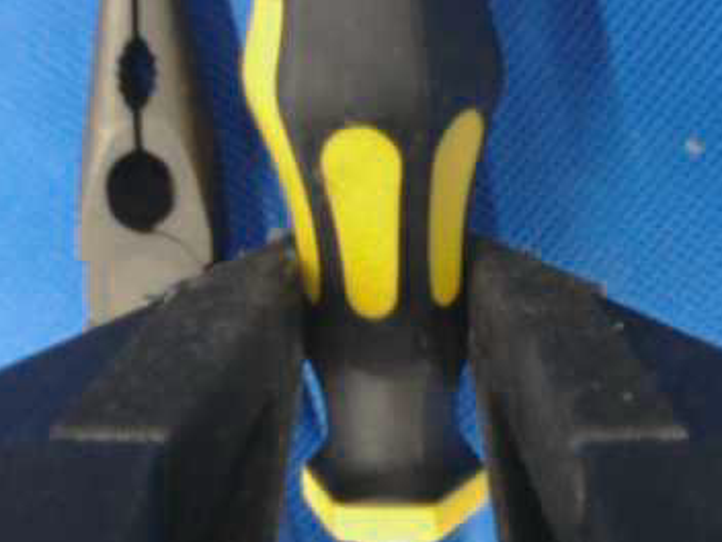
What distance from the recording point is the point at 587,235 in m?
0.16

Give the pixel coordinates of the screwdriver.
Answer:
[357, 144]

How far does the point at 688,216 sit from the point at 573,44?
0.98 inches

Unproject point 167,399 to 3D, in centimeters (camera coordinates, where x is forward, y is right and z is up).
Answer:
(10.0, -1.4, -1.0)

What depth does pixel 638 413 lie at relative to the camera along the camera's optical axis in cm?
9.4

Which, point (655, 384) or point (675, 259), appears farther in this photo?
point (675, 259)

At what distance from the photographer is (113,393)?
0.10 m

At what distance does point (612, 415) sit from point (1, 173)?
3.77 inches

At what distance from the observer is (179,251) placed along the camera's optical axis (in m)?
0.15

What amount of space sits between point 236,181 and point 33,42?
0.03 metres

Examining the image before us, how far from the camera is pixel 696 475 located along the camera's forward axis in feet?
0.27

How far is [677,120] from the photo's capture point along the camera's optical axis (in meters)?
0.15

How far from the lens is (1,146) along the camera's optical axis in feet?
0.53

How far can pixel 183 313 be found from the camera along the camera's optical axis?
12.2cm

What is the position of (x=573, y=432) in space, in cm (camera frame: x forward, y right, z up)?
(9.1, 1.4, -1.1)

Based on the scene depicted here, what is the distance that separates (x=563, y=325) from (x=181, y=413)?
36 millimetres

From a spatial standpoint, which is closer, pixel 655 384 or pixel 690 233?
pixel 655 384

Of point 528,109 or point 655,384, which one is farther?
point 528,109
